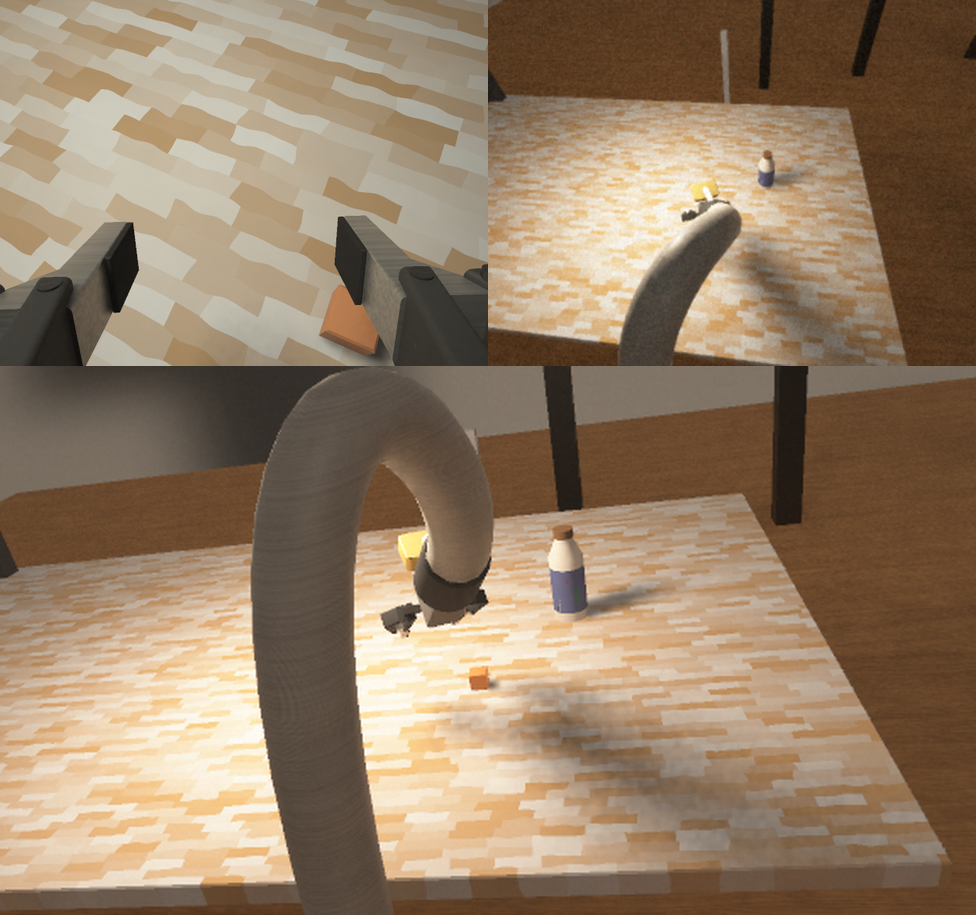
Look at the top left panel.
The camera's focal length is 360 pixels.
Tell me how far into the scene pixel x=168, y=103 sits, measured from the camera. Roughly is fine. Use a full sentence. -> Pixel x=168, y=103 has a depth from the camera of 27 centimeters.
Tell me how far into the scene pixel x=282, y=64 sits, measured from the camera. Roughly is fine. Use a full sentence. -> Pixel x=282, y=64 has a depth from the camera of 29 centimeters.
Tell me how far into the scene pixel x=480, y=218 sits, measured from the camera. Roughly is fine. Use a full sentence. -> Pixel x=480, y=218 has a depth from the camera of 22 centimeters.
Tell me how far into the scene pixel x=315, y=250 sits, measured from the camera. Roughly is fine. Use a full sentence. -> Pixel x=315, y=250 has a depth from the camera of 21 centimeters.
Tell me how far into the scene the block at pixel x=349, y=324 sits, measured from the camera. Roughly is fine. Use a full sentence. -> The block at pixel x=349, y=324 has a depth from the camera of 17 centimeters.
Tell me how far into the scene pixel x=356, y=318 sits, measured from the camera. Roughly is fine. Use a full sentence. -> Pixel x=356, y=318 has a depth from the camera of 17 centimeters.
